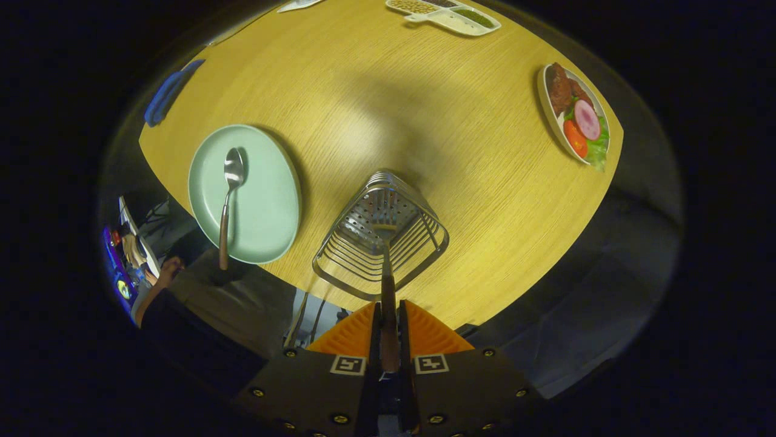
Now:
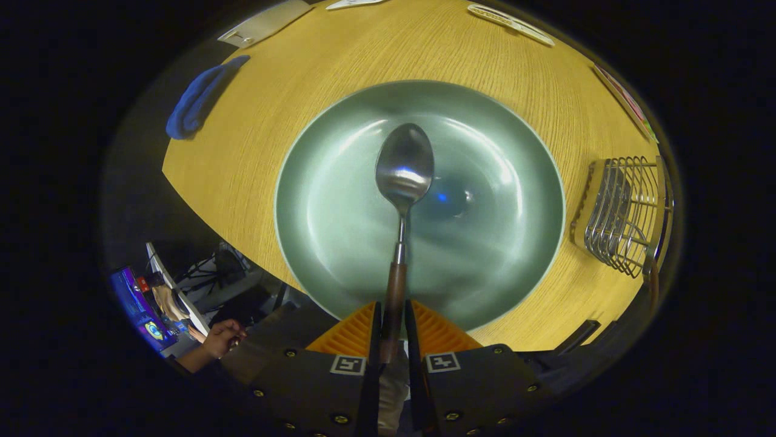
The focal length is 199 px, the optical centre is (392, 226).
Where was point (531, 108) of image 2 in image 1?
[330, 122]
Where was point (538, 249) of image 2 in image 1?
[296, 224]
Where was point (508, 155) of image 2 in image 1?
[285, 165]
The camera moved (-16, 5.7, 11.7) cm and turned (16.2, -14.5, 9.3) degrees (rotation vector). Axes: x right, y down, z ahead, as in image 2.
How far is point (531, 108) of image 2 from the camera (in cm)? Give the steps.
In image 1: (330, 122)
Lens distortion: too large to triangulate
Depth ≈ 11.4 cm
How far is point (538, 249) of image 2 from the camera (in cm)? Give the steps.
In image 1: (296, 224)
Lens distortion: too large to triangulate
Depth ≈ 11.8 cm
